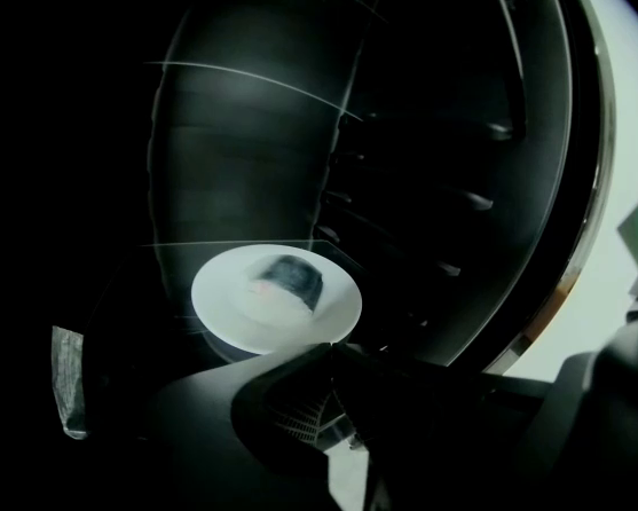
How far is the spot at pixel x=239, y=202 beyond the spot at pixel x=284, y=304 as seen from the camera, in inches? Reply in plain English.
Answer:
It's 4.4 in farther away.
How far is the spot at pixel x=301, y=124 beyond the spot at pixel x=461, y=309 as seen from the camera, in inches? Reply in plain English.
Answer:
It's 3.6 in farther away.
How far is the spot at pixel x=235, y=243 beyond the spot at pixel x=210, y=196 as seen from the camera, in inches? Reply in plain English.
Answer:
It's 1.8 in farther away.
